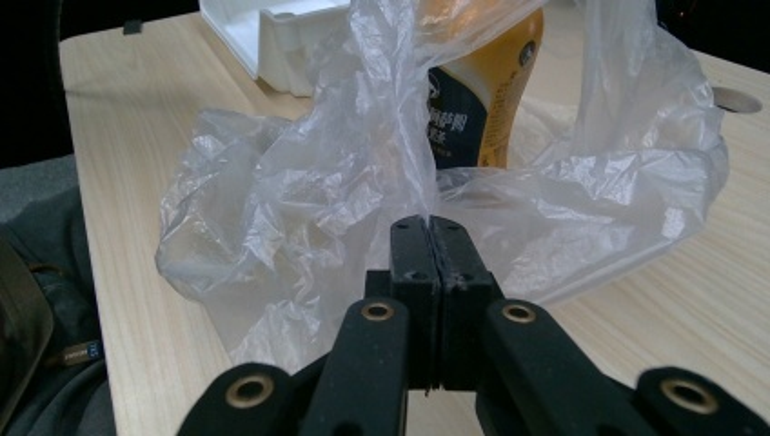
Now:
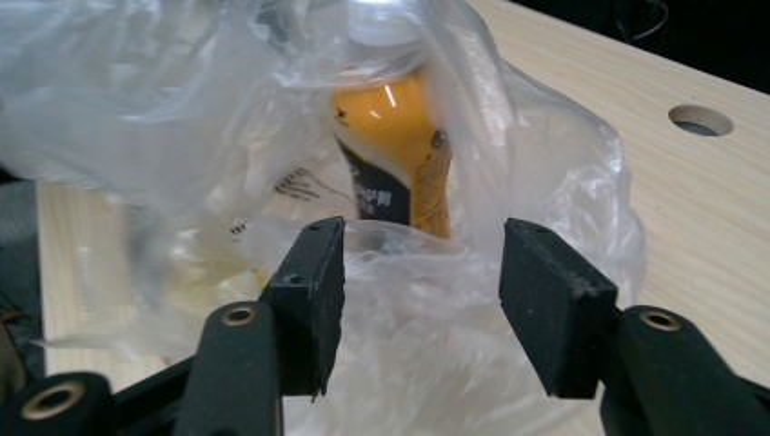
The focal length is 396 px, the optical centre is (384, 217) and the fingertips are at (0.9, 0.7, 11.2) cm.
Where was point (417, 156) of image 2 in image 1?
[503, 73]
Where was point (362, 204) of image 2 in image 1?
[432, 132]
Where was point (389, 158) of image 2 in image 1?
[477, 75]
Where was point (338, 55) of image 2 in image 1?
out of view
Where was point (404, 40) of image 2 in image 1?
out of view
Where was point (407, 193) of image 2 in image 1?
[484, 117]
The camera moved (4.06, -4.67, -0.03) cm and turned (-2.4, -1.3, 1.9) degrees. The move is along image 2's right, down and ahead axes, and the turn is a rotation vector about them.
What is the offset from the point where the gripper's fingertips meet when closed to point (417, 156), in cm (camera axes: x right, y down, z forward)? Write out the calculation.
In image 1: (503, 73)
Lens distortion: small
Without the rotation = (503, 73) rotated by (2.4, 1.3, -1.9) degrees = (510, 49)
Shift in y = 49 − 156 = -107 px
Pixels from centre = 49 − 217 = -168 px
Depth = (focal length × move down − pixels from centre × move ahead) / shift = (396 × (-4.67) − (-168) × (-0.03)) / (-107) = (-1849.32 − 5.04) / (-107) = -1854.36 / (-107) = 17.3 cm
Right of the camera = (x − centre x) × depth / focal length = (417 − 384) × 17.3 / 396 = 1.4 cm
Down from the camera = (y − centre y) × depth / focal length = (156 − 217) × 17.3 / 396 = -2.7 cm
Offset = (right, down, depth) − fingertips = (1.4, -2.7, 17.3) − (0.9, 0.7, 11.2) = (0.5, -3.4, 6.1) cm
Between the fingers? no
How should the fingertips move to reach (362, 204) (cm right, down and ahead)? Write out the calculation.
In image 1: (432, 132)
Lens distortion: small
Without the rotation = (432, 132) rotated by (2.4, 1.3, -1.9) degrees = (439, 112)
Shift in y = 112 − 204 = -92 px
Pixels from centre = 112 − 217 = -105 px
Depth = (focal length × move down − pixels from centre × move ahead) / shift = (396 × (-4.67) − (-105) × (-0.03)) / (-92) = (-1849.32 − 3.15) / (-92) = -1852.47 / (-92) = 20.1 cm
Right of the camera = (x − centre x) × depth / focal length = (362 − 384) × 20.1 / 396 = -1.1 cm
Down from the camera = (y − centre y) × depth / focal length = (204 − 217) × 20.1 / 396 = -0.7 cm
Offset = (right, down, depth) − fingertips = (-1.1, -0.7, 20.1) − (0.9, 0.7, 11.2) = (-2.0, -1.4, 8.9) cm
Between the fingers? no
